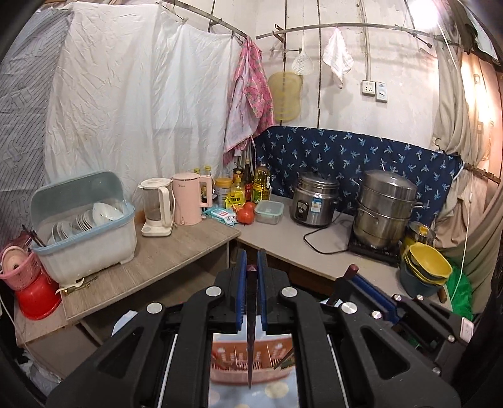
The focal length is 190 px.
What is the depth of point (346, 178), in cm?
108.9
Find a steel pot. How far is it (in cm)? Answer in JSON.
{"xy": [376, 230], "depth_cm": 70.1}
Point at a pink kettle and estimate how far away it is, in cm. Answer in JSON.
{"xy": [185, 185], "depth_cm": 82.7}
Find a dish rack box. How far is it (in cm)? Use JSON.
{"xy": [95, 249], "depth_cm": 44.4}
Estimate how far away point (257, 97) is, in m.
1.137
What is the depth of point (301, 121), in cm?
125.1
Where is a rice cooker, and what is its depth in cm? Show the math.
Pixel: (317, 193)
Endpoints: (293, 194), (335, 205)
Apparent span = √((335 − 293)² + (205 − 194)²) = 43 px
Actual span ≈ 23.2 cm
Distance = focal length × actual span / apparent span = 190 × 23.2 / 43 = 102.5 cm
